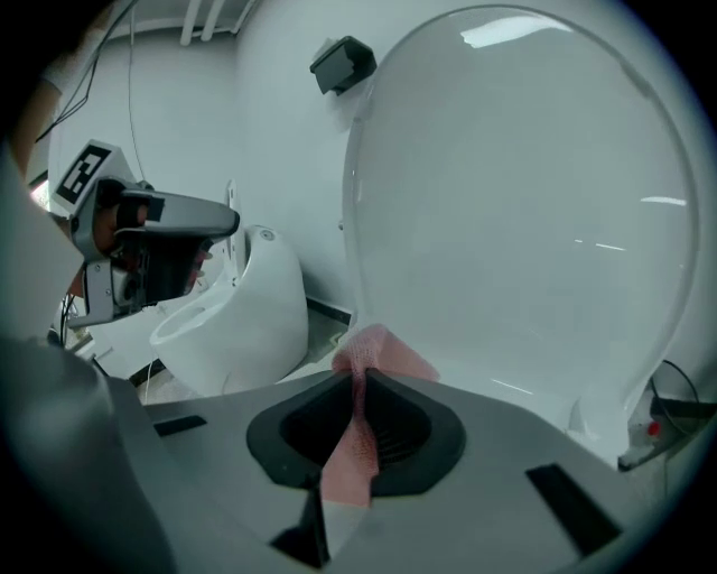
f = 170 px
Input: As seen in the photo, which lies farther from the camera: point [399, 194] or point [499, 204]?
Output: Point [399, 194].
Input: Need the closer of point [208, 343] and point [365, 253] to the camera.
Output: Point [365, 253].
Input: Which one is closer to the lens, point [398, 404] or point [426, 145], in this image?
Output: Point [398, 404].
Input: I'd like the distance from the camera to point [380, 205].
Output: Around 18 cm.
